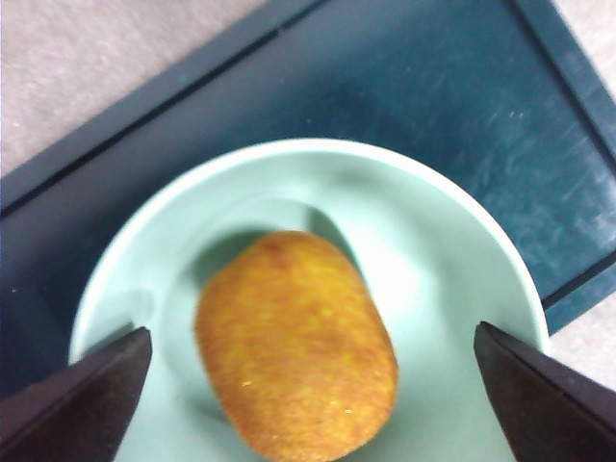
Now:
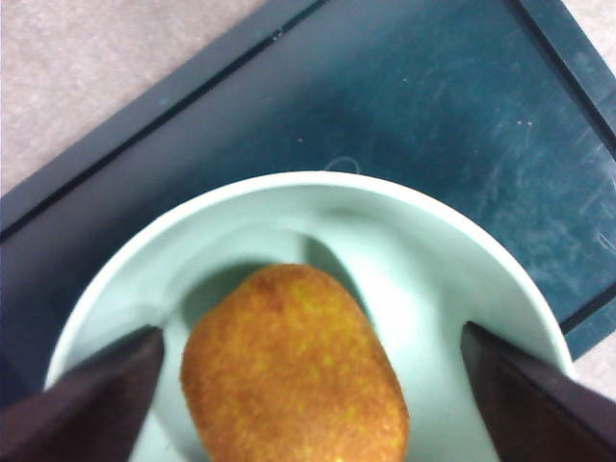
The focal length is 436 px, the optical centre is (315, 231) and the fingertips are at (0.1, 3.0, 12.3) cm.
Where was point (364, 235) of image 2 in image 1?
[364, 205]
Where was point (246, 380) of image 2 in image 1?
[254, 328]
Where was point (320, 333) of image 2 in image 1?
[320, 289]
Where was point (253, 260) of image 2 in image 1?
[260, 227]
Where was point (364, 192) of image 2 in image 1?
[364, 160]
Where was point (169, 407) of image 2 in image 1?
[181, 358]
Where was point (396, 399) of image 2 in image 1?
[386, 350]
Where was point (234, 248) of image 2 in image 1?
[241, 216]
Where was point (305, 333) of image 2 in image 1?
[306, 288]
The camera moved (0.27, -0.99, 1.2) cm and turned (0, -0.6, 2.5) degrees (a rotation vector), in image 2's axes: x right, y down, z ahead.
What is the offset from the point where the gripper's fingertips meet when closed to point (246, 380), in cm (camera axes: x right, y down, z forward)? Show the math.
Same point in image 1: (254, 328)
Lens distortion: small
Corrected for the turn = (254, 328) rotated by (0, 0.6, -2.5) degrees = (263, 330)
Disparity in y = 330 - 380 = -50 px
Pixels from centre = 330 - 231 = 99 px
Depth = (focal length * move down - pixels from centre * move ahead) / disparity = (436 * (-0.99) - 99 * 1.2) / (-50) = (-431.64 - 118.8) / (-50) = -550.44 / (-50) = 11.0 cm
Right of the camera = (x - centre x) * depth / focal length = (246 - 315) * 11.0 / 436 = -1.7 cm
Down from the camera = (y - centre y) * depth / focal length = (380 - 231) * 11.0 / 436 = 3.8 cm
Offset = (right, down, depth) - fingertips = (-1.7, 3.8, 11.0) - (0.1, 3.0, 12.3) = (-1.8, 0.8, -1.3) cm
Between the fingers? yes
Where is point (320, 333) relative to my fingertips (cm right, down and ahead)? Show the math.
Same point in image 1: (320, 289)
Lens distortion: small
Corrected for the turn = (320, 289) rotated by (0, 0.6, -2.5) degrees = (327, 289)
Disparity in y = 289 - 333 = -44 px
Pixels from centre = 289 - 231 = 58 px
Depth = (focal length * move down - pixels from centre * move ahead) / disparity = (436 * (-0.99) - 58 * 1.2) / (-44) = (-431.64 - 69.6) / (-44) = -501.24 / (-44) = 11.4 cm
Right of the camera = (x - centre x) * depth / focal length = (320 - 315) * 11.4 / 436 = 0.1 cm
Down from the camera = (y - centre y) * depth / focal length = (333 - 231) * 11.4 / 436 = 2.7 cm
Offset = (right, down, depth) - fingertips = (0.1, 2.7, 11.4) - (0.1, 3.0, 12.3) = (0.0, -0.3, -0.9) cm
Between the fingers? yes
